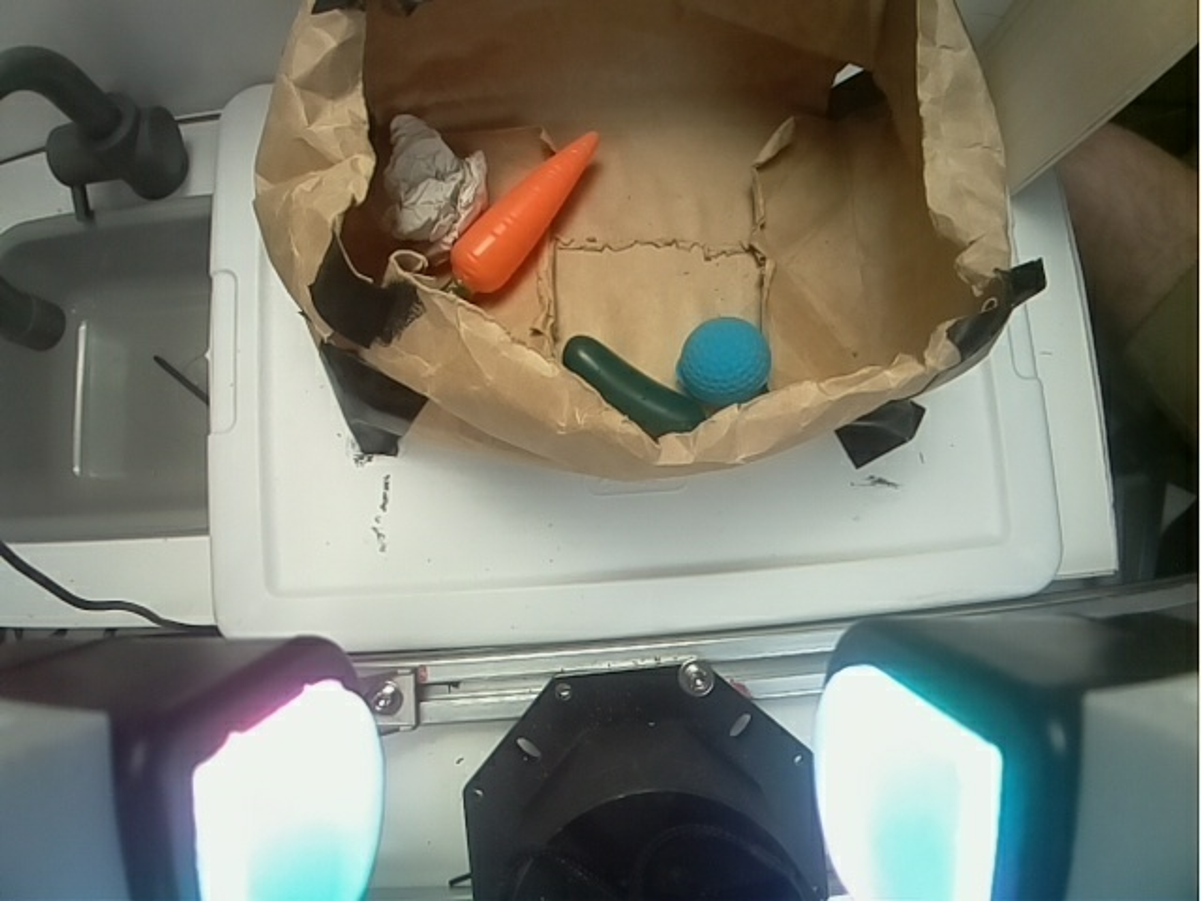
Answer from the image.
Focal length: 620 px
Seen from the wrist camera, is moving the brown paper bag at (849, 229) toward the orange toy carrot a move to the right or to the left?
Left
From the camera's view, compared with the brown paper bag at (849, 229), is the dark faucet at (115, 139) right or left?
Left
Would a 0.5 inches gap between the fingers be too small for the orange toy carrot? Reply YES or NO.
YES
